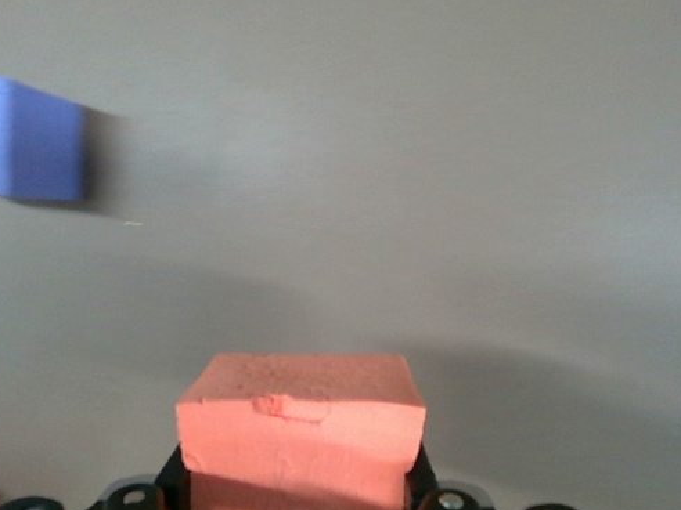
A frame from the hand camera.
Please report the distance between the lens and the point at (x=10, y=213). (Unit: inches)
Around 13.3 in
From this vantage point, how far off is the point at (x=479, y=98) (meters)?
Around 0.285 m
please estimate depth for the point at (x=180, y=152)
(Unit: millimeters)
Around 315 mm
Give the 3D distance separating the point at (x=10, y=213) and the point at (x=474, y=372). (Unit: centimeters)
Around 30.0 cm
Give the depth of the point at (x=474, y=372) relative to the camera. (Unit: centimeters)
Around 29.4 cm
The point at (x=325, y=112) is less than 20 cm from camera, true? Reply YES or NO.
NO
